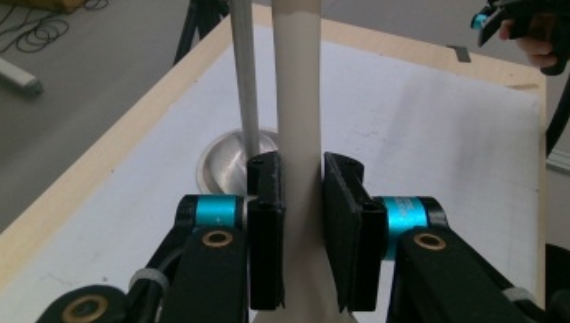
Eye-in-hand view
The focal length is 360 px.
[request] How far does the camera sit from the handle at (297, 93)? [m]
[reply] 0.100
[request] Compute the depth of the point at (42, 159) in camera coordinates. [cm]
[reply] 126.1
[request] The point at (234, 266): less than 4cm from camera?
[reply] no
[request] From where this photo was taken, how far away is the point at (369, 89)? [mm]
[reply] 567
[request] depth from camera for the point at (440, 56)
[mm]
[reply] 653
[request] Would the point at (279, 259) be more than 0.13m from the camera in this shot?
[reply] no
